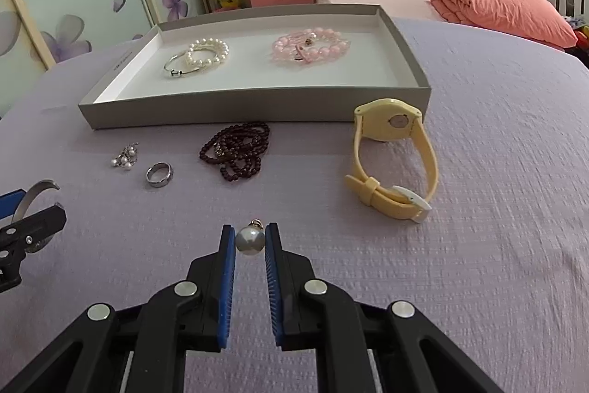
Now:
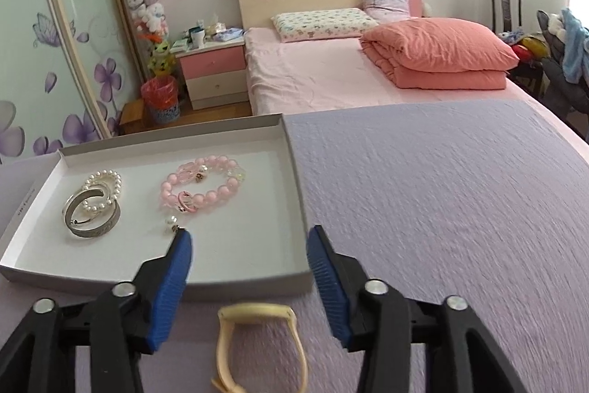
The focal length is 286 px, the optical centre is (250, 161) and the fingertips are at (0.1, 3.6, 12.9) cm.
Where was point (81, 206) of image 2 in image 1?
[185, 61]
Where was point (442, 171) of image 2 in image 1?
[511, 75]
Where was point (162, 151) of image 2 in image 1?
[265, 28]
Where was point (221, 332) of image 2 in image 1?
[358, 126]
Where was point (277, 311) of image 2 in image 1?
[409, 108]
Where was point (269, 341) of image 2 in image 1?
[391, 156]
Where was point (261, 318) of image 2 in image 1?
[389, 122]
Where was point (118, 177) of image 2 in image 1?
[224, 43]
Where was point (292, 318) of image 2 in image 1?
[420, 117]
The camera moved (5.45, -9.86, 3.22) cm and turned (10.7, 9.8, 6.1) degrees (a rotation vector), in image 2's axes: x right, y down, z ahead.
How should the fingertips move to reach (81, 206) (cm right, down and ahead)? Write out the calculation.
In image 1: (185, 61)
Lens distortion: too large to triangulate
Estimated depth ≈ 28.4 cm
Right of the camera ≈ -19.4 cm
Down from the camera ≈ 5.2 cm
Offset = (right, down, depth) - fingertips = (-19.4, 5.2, 28.4) - (0.1, 3.6, 12.9) = (-19.5, 1.6, 15.5) cm
Is that point where the fingertips would close? no
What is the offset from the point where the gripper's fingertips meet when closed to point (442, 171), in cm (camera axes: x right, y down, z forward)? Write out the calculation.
In image 1: (511, 75)
Lens distortion: too large to triangulate
Estimated depth ≈ 26.0 cm
Right of the camera ≈ 21.1 cm
Down from the camera ≈ 1.1 cm
Offset = (right, down, depth) - fingertips = (21.1, 1.1, 26.0) - (0.1, 3.6, 12.9) = (21.0, -2.5, 13.1) cm
Is that point where the fingertips would close? no
